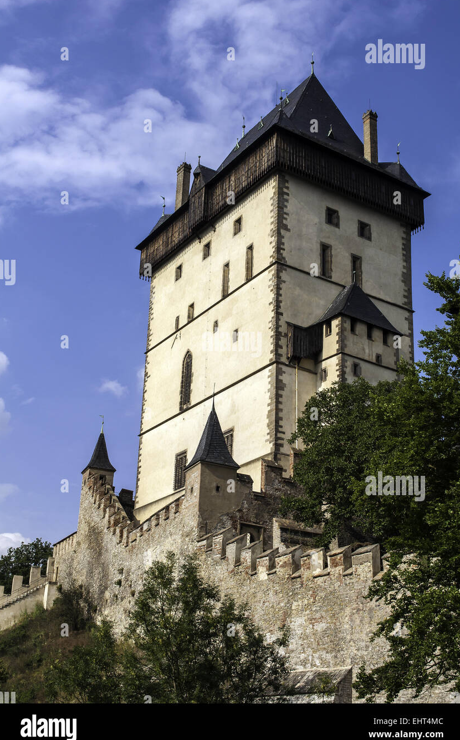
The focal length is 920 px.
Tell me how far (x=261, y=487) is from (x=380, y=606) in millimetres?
12495

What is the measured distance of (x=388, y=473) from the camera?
16982 millimetres

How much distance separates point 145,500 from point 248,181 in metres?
15.7

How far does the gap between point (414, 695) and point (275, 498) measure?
16102mm

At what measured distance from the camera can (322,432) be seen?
2865 centimetres

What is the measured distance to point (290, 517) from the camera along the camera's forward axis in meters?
30.3

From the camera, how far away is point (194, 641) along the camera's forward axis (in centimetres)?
1728

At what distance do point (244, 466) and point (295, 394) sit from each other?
11.4ft

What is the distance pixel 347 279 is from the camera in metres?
40.6

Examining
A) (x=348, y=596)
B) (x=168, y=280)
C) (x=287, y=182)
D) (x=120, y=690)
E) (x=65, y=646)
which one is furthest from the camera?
(x=168, y=280)

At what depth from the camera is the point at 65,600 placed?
1566 inches

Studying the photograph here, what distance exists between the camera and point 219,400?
1555 inches

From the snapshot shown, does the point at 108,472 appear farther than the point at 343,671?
Yes

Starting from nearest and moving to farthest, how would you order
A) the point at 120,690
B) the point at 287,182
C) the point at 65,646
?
the point at 120,690 → the point at 65,646 → the point at 287,182

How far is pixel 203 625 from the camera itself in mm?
17604

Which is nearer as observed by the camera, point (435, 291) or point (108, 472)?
point (435, 291)

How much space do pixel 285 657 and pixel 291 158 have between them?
25.5m

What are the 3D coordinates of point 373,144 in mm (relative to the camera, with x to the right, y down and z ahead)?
(7063, -11064, 44934)

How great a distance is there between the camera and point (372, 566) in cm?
1989

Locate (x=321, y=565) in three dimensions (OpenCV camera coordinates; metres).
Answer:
(2.17, 4.63, 21.64)

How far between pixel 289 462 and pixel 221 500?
188 inches
